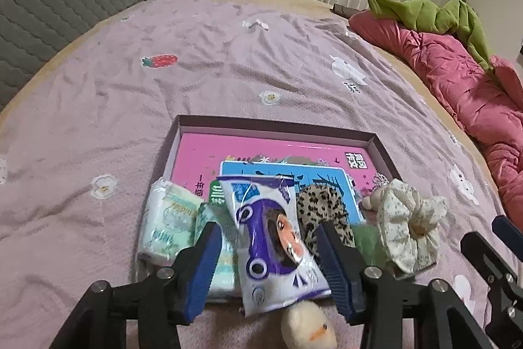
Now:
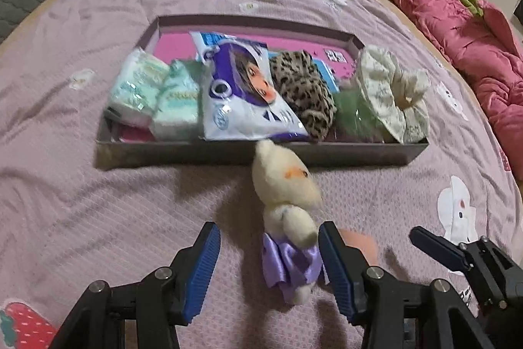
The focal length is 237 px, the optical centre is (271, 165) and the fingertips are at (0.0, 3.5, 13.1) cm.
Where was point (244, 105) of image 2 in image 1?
[277, 280]
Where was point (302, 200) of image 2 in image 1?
[321, 348]
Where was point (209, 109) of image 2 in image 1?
[247, 287]
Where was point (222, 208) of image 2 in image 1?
[252, 338]
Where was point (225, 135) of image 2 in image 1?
[261, 309]
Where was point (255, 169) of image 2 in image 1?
[284, 327]
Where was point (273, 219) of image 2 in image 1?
out of view
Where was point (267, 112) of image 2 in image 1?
[296, 278]
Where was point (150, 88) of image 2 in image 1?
[181, 232]
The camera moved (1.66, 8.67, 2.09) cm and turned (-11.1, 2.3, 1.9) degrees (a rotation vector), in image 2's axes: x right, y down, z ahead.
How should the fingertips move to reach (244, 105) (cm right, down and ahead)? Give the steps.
Same point in image 1: (277, 280)
Lens distortion: too large to triangulate
Estimated depth ~ 14.3 cm
Right of the camera = (x - centre x) * depth / focal length = (244 - 271) * 14.3 / 237 = -1.6 cm
Down from the camera = (y - centre y) * depth / focal length = (105 - 165) * 14.3 / 237 = -3.6 cm
Offset = (right, down, depth) - fingertips = (-1.6, -3.6, 14.3) - (0.0, 3.5, 13.1) = (-1.6, -7.1, 1.2) cm
Between the fingers? no
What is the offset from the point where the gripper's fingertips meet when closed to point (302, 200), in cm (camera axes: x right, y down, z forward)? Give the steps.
Same point in image 1: (321, 348)
Lens distortion: too large to triangulate
Estimated depth ~ 13.6 cm
Right of the camera = (x - centre x) * depth / focal length = (302 - 271) * 13.6 / 237 = 1.8 cm
Down from the camera = (y - centre y) * depth / focal length = (200 - 165) * 13.6 / 237 = 2.0 cm
Offset = (right, down, depth) - fingertips = (1.8, 2.0, 13.6) - (0.0, 3.5, 13.1) = (1.8, -1.5, 0.5) cm
Between the fingers? maybe
